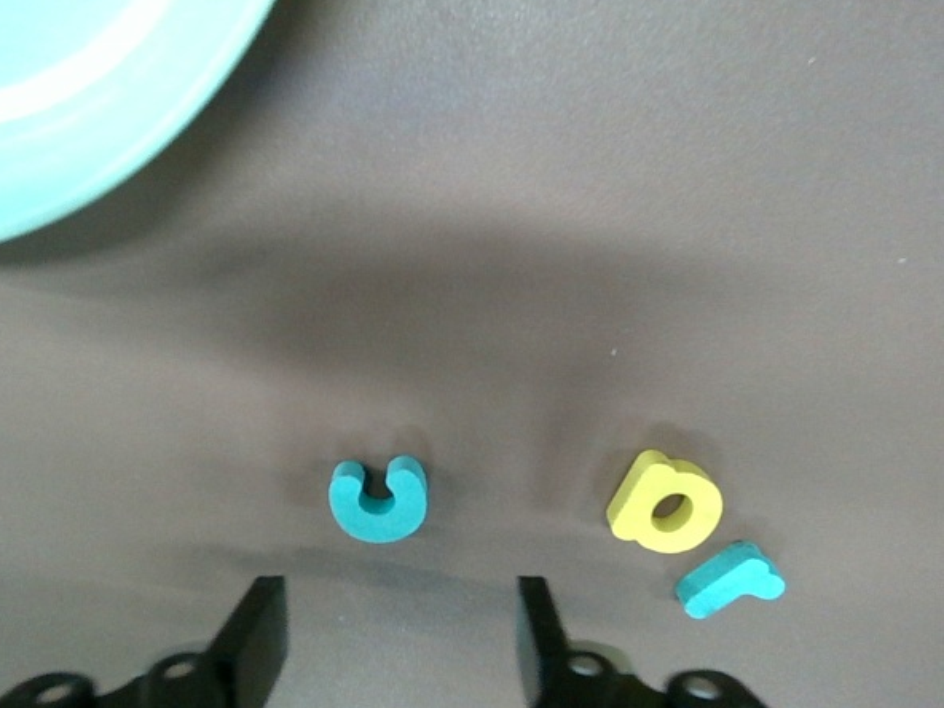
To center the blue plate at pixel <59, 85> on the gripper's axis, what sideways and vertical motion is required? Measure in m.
left by 0.065; up by 0.122
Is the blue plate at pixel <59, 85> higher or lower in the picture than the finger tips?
higher
